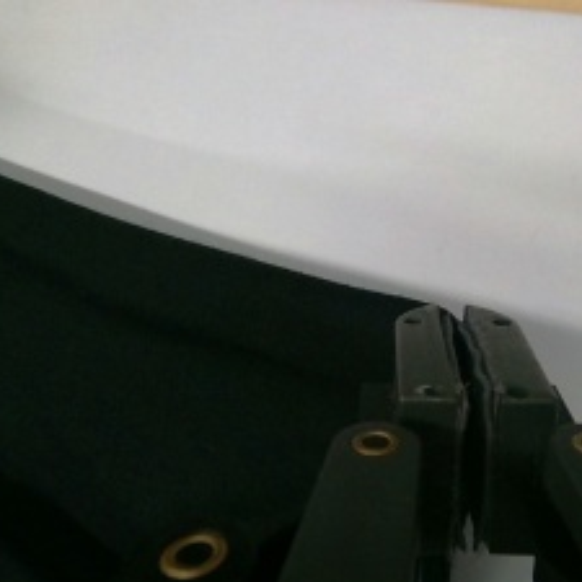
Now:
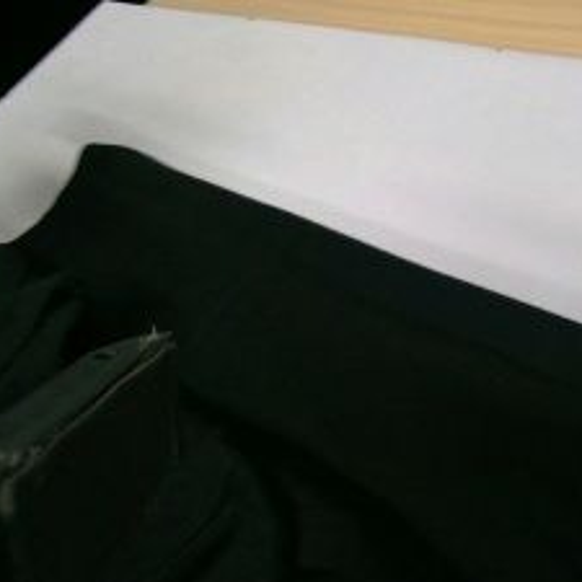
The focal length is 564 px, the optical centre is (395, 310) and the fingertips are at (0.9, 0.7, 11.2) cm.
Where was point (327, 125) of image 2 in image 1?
[121, 92]
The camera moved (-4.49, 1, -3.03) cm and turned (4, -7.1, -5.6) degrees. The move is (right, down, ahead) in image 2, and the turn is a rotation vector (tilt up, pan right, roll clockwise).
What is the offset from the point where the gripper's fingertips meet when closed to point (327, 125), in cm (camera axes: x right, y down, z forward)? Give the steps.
In image 1: (121, 92)
Lens distortion: small
Without the rotation = (121, 92) rotated by (-4, 7.1, 5.6) degrees = (227, 125)
Disparity in x = 227 - 327 = -100 px
Pixels from centre = 227 - 395 = -168 px
Depth = (focal length * move right - pixels from centre * move ahead) / disparity = (564 * (-4.49) - (-168) * (-3.03)) / (-100) = (-2532.36 - 509.04) / (-100) = -3041.4 / (-100) = 30.4 cm
Right of the camera = (x - centre x) * depth / focal length = (327 - 395) * 30.4 / 564 = -3.7 cm
Down from the camera = (y - centre y) * depth / focal length = (125 - 310) * 30.4 / 564 = -10.0 cm
Offset = (right, down, depth) - fingertips = (-3.7, -10.0, 30.4) - (0.9, 0.7, 11.2) = (-4.6, -10.7, 19.2) cm
Is that point where the fingertips would close? no
